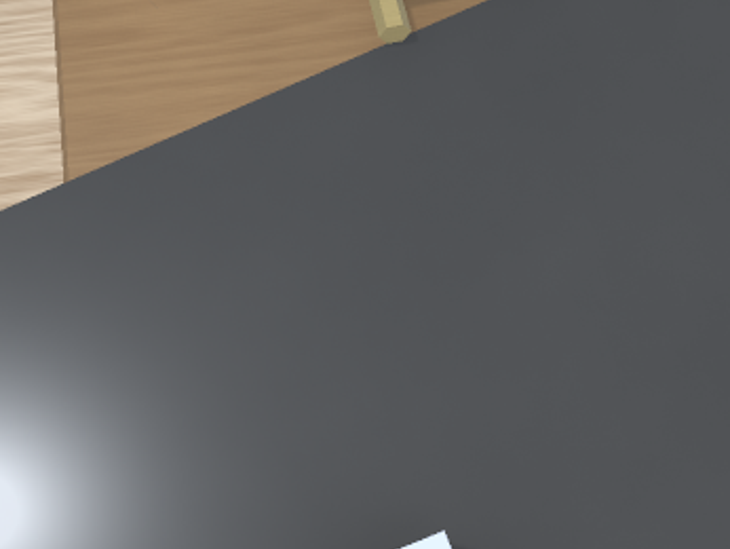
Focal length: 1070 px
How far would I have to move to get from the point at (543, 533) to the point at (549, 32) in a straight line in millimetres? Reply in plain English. 145 millimeters or so.
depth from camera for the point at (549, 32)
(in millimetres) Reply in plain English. Around 314 millimeters.
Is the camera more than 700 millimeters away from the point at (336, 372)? no
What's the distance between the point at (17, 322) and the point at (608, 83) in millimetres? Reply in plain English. Around 175 millimeters.
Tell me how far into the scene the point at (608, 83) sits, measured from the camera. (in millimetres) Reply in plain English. Approximately 307 millimeters.
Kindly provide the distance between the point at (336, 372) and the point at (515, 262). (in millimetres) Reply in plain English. That's roughly 57 millimeters.
